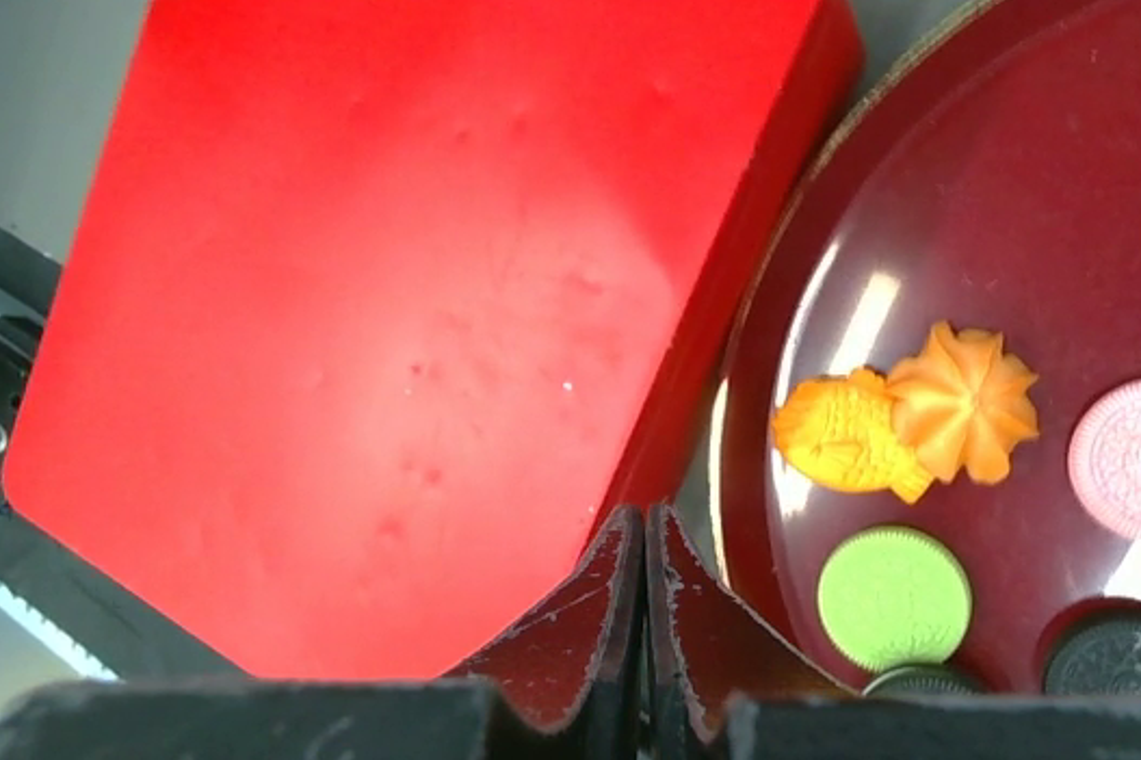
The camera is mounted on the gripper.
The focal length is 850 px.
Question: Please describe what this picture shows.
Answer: A gripper is positioned above a large red block-like object and a round, glossy dark red plate or tray holding small fish-shaped, flower-like and disc-shaped items.

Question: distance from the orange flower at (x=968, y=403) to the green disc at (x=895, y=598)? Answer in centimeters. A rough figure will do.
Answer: roughly 6cm

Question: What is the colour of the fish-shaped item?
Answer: Yellow-orange

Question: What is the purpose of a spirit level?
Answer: A spirit level is used to check whether a surface is perfectly horizontal or vertical.

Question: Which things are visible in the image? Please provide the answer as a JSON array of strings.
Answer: ["large red block-like object", "round dark red plate or tray", "yellow-orange fish-shaped item", "orange flower-like item", "green disc", "pink disc", "black discs", "gripper fingers"]

